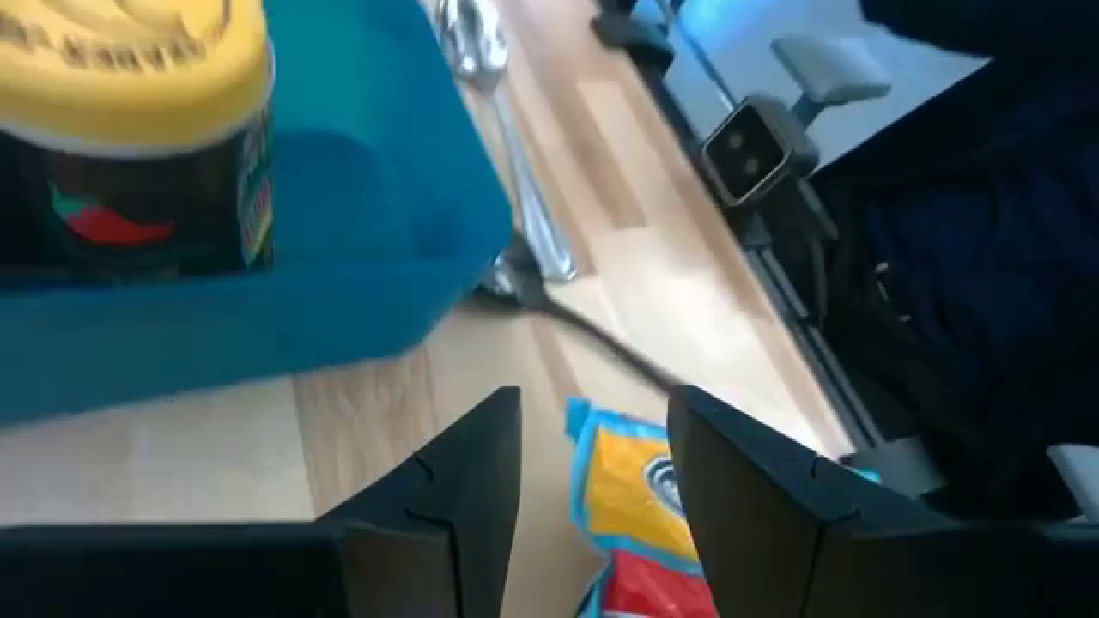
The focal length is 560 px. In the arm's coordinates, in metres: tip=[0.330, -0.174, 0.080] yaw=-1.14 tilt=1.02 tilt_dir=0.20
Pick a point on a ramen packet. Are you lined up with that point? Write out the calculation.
Ramen packet: pixel (627, 508)
Going straight down, the gripper lands at: (486, 530)
Offset right in the image ≈ 0.028 m
Offset up in the image ≈ -0.003 m
Image right, in the arm's axes = (cos(yaw), sin(yaw)) = (cos(-1.14), sin(-1.14)) = (0.418, -0.909)
Image up, in the arm's axes = (-sin(yaw), cos(yaw)) = (0.909, 0.418)
Move = offset right × image right + offset up × image up = 0.028 × (0.418, -0.909) + (-0.003) × (0.909, 0.418) = (0.009, -0.027) m
Goal = tip + move = (0.330, -0.174) + (0.009, -0.027) = (0.339, -0.201) m
Length of the move = √(0.009² + (-0.027)²) = 0.028 m
Lined up (within 0.02 m)? 0.028 ≥ 0.02, so no
